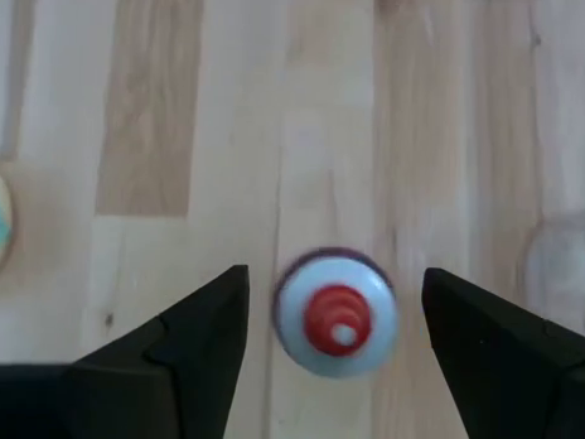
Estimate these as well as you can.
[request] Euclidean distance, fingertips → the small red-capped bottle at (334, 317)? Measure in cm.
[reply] 2.4 cm
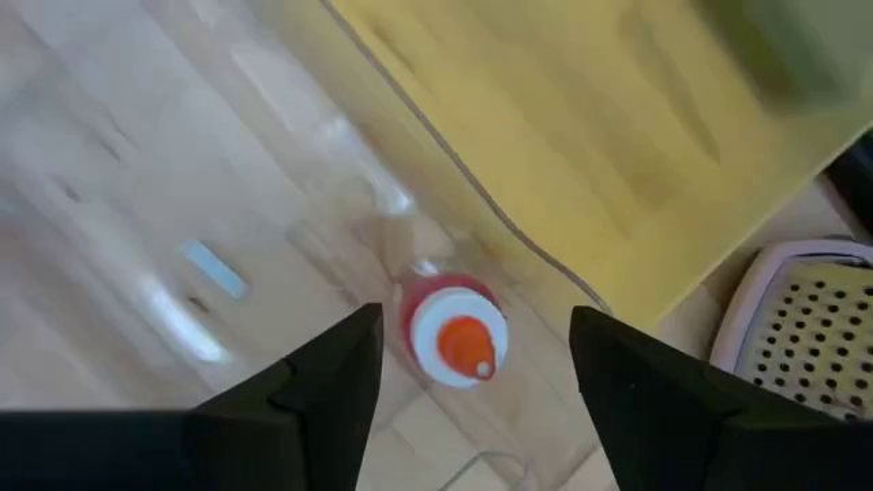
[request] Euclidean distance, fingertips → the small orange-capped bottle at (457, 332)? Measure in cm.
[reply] 1.4 cm
